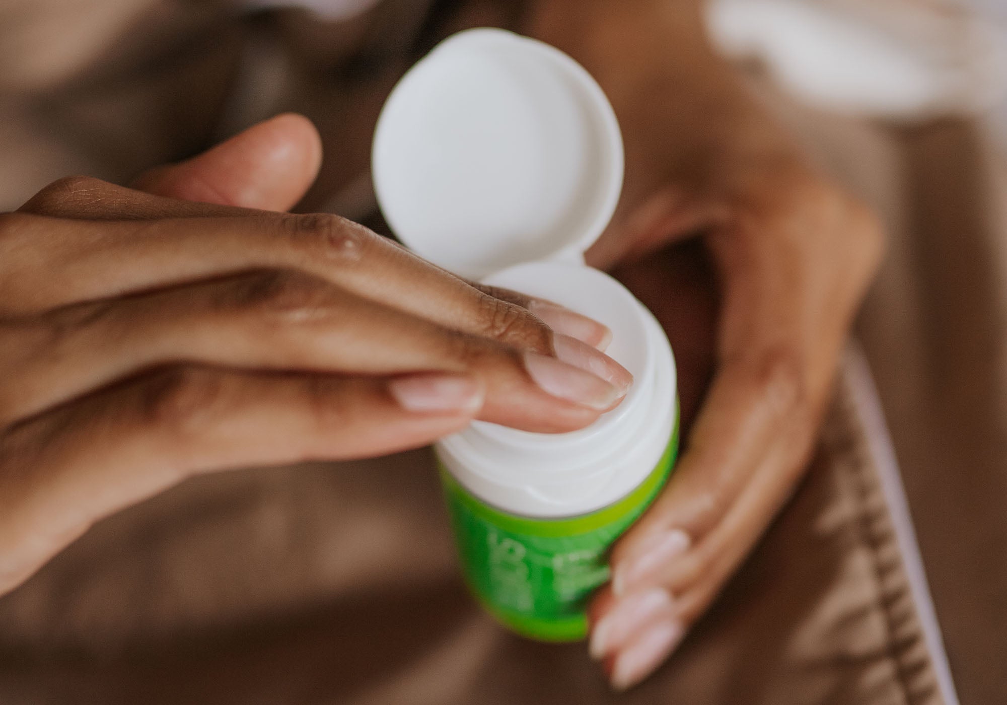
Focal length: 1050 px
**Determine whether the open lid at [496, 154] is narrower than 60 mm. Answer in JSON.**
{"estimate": true}

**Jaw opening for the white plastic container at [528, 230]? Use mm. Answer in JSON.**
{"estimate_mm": 38}

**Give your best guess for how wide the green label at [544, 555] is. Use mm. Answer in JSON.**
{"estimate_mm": 40}

